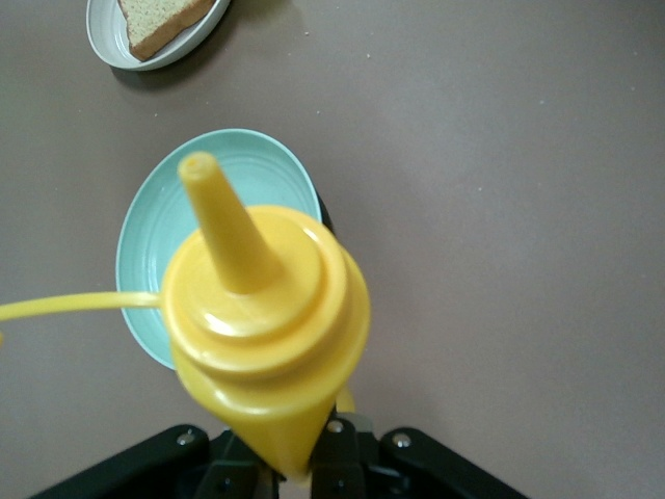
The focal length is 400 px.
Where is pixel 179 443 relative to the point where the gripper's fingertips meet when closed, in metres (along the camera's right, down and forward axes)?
(-0.031, -0.008, -0.057)

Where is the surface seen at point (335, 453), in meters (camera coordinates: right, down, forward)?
(0.000, 0.053, 0.105)

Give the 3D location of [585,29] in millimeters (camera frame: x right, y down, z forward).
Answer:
(168, -149, 268)

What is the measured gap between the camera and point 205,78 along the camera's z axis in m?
0.393

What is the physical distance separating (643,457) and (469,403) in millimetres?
91

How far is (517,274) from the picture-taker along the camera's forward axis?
0.256 m

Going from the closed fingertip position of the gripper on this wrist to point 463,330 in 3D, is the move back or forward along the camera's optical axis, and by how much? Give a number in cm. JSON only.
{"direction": "forward", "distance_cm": 9.8}

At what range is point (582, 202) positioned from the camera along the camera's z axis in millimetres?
249

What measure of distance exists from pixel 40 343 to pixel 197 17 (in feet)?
1.210

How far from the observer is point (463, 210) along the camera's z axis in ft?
0.906

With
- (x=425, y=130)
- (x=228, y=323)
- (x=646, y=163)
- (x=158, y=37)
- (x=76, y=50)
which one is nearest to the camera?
(x=228, y=323)

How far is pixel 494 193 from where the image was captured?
270 millimetres

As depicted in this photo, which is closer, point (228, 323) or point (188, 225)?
point (228, 323)

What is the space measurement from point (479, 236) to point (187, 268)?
22.6 centimetres

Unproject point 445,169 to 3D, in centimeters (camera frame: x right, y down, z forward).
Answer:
(7.8, -5.8, 28.6)

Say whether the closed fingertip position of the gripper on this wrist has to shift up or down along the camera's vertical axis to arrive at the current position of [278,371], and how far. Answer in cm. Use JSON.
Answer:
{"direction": "up", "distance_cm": 3.7}

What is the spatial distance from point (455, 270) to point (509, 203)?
0.057 metres

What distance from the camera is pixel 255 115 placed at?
1.184ft

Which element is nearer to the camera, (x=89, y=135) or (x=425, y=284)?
(x=425, y=284)

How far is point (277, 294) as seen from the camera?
3.07 inches

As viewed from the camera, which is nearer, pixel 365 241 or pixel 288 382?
pixel 288 382

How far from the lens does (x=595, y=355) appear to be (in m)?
0.232

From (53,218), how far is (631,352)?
0.533 meters

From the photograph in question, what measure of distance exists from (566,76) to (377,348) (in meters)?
0.224

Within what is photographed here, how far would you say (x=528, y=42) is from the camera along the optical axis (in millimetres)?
281

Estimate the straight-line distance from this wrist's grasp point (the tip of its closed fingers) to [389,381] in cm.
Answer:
12.2

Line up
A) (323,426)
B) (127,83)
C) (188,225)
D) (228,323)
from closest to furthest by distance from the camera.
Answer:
1. (228,323)
2. (323,426)
3. (188,225)
4. (127,83)
